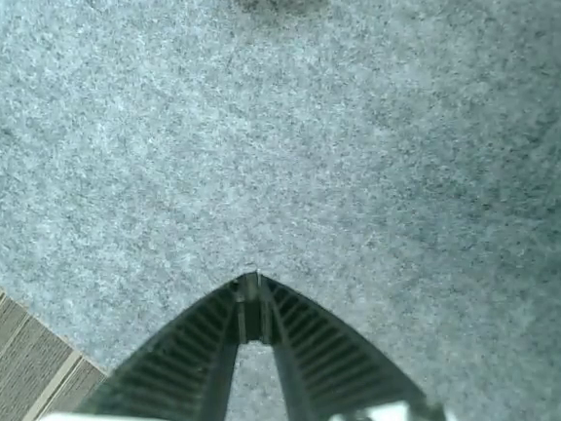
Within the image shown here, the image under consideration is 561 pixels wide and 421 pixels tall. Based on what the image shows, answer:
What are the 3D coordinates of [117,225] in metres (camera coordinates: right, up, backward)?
(-0.087, -0.008, -0.236)

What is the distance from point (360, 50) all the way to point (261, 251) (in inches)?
4.32

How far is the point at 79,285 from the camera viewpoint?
24.4 centimetres

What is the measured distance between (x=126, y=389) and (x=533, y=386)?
20.6 centimetres

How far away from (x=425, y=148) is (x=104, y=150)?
0.162 m

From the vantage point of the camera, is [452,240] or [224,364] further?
[452,240]

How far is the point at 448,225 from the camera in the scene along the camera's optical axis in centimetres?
21.1

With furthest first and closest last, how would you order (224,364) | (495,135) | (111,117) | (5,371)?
1. (5,371)
2. (111,117)
3. (495,135)
4. (224,364)

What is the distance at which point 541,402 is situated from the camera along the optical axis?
21.3 centimetres

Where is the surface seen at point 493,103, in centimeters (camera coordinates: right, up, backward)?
(9.8, 4.9, -20.2)

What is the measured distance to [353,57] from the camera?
8.19 inches

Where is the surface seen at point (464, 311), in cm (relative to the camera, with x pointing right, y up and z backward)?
(9.0, -4.9, -21.5)

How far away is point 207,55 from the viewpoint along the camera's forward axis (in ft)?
0.714

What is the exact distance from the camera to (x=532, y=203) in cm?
20.5

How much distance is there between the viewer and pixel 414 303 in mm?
219

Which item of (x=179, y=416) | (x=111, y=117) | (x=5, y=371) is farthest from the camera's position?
(x=5, y=371)

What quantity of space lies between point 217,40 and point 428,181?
0.403 ft

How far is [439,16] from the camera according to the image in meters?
0.200

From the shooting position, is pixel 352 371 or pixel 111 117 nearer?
pixel 352 371

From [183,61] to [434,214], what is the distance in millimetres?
145

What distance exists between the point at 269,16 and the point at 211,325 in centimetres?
15.9

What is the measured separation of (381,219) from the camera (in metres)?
0.216

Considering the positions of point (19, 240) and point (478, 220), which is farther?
point (19, 240)
